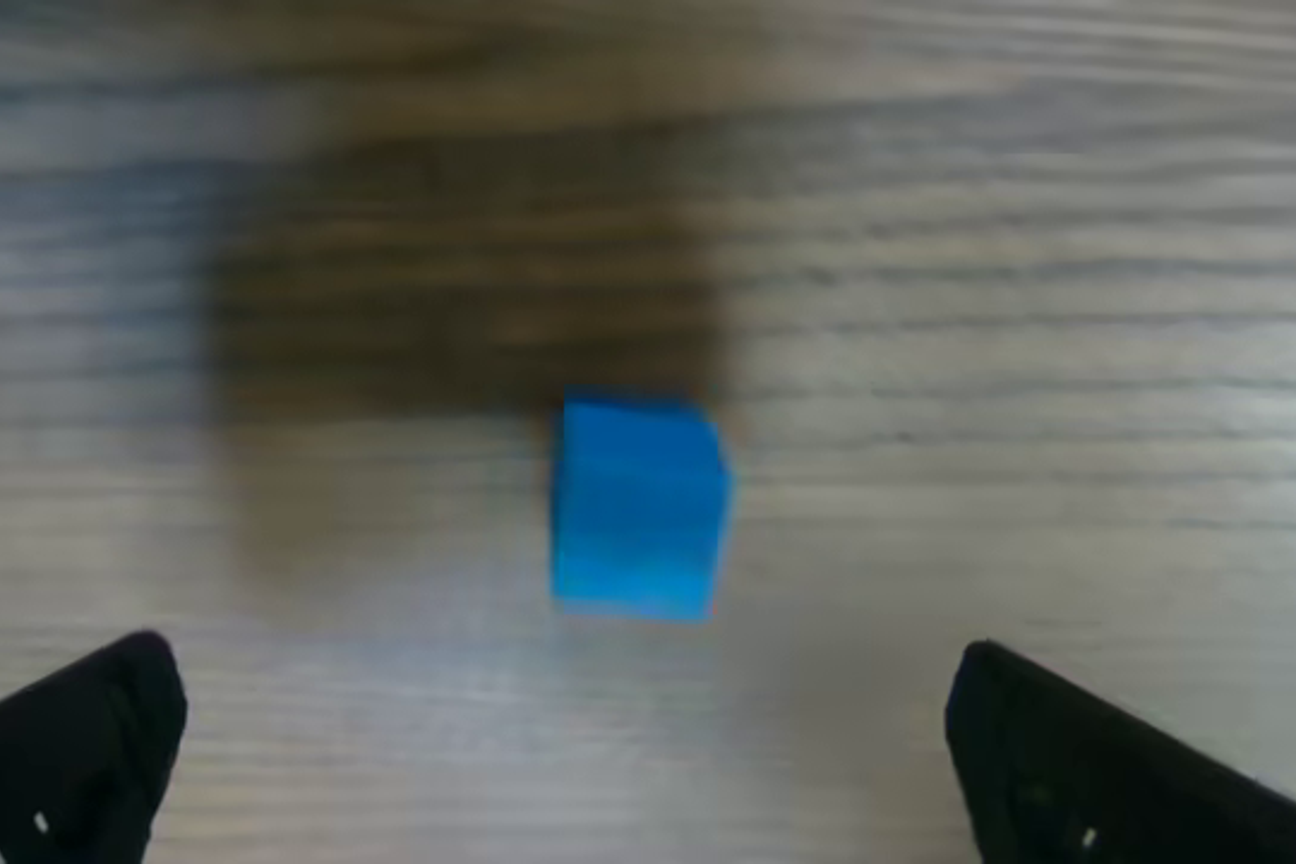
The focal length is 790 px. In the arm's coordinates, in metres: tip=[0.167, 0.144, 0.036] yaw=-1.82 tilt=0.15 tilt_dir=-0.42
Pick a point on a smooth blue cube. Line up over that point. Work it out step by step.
Smooth blue cube: at (637, 507)
Going straight down, the gripper lands at: (560, 566)
Error right in the picture ≈ 0.012 m
Error up in the picture ≈ 0.010 m
Picture right, in the arm's axes = (cos(yaw), sin(yaw)) = (cos(-1.82), sin(-1.82)) = (-0.247, -0.969)
Picture up, in the arm's axes = (-sin(yaw), cos(yaw)) = (0.969, -0.247)
Move = error right · picture right + error up · picture up = 0.012 · (-0.247, -0.969) + 0.010 · (0.969, -0.247) = (0.007, -0.014) m
Target = tip + move = (0.167, 0.144) + (0.007, -0.014) = (0.174, 0.130) m
Length of the move = √(0.007² + (-0.014)²) = 0.016 m
Lined up before the move (within 0.02 m)? 0.016 < 0.02, so yes
